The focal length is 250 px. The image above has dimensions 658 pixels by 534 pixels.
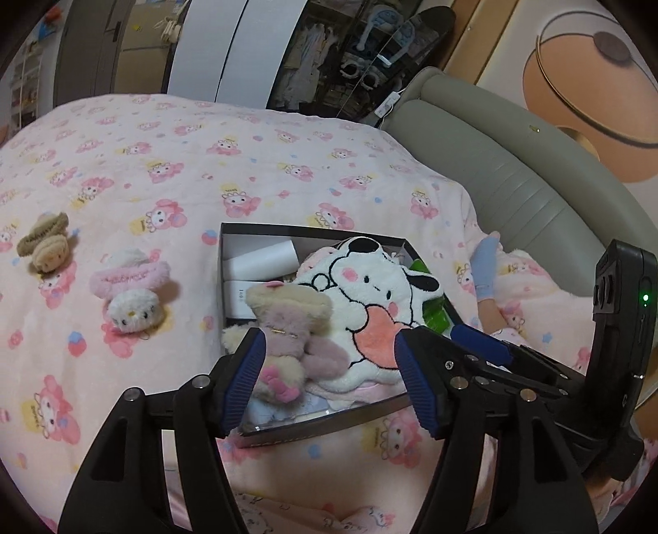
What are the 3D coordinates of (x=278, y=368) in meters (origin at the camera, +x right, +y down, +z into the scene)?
(-0.036, 0.073, 0.171)

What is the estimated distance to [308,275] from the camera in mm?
269

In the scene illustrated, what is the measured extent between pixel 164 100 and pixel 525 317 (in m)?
1.326

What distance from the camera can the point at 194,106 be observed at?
0.742 m

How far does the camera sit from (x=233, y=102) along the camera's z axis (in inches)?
56.79

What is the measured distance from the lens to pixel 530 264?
43.8 centimetres

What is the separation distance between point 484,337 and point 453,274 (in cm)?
32.7

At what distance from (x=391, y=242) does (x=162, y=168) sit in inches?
19.58

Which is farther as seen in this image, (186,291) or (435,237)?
(435,237)

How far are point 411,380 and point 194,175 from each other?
53.4cm

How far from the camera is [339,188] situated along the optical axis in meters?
0.590

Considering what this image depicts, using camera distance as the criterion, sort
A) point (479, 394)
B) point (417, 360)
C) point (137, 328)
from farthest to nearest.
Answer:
point (137, 328), point (417, 360), point (479, 394)

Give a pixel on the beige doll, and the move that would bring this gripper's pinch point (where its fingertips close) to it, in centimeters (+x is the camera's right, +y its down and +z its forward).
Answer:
(284,329), offset (-3.4, 1.4, 6.4)

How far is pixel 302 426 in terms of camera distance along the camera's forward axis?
0.584ft

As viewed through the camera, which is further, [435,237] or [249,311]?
[435,237]

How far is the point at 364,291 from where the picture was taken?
0.269 meters

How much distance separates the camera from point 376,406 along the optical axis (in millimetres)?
203

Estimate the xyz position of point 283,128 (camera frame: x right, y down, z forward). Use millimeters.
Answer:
(-150, -474, 762)
